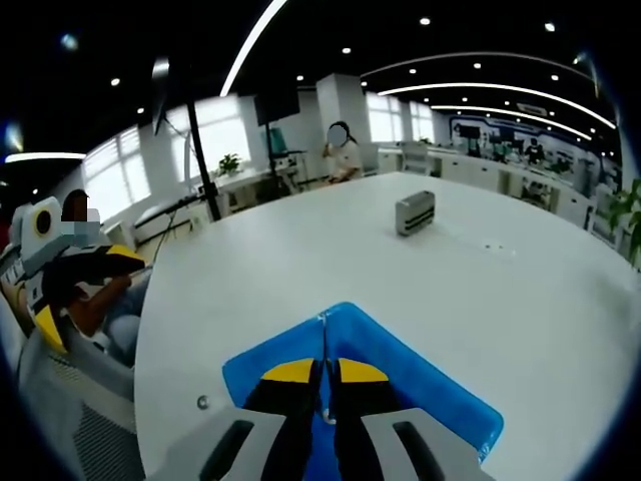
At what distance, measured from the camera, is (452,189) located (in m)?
0.67

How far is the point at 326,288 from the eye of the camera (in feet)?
0.93

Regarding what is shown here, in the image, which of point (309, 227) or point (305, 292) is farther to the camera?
point (309, 227)

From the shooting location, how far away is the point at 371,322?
15.7 centimetres

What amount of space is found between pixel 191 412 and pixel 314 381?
166mm

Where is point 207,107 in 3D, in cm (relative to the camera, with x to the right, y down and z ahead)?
(-223.1, -289.2, 286.1)

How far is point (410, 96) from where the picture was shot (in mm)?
4520

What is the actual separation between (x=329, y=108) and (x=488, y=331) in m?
4.31

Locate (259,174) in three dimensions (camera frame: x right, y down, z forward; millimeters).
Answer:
(-641, -833, 1952)

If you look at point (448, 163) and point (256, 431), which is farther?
point (448, 163)

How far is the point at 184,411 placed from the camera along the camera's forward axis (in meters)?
0.13

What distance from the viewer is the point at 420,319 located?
0.694 ft

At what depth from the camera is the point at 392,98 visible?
4331 mm

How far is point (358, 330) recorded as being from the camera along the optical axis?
0.17 m

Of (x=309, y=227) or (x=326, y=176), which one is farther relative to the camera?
(x=326, y=176)

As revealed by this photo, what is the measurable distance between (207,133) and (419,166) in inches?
147.09

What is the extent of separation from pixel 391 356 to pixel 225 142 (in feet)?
14.47
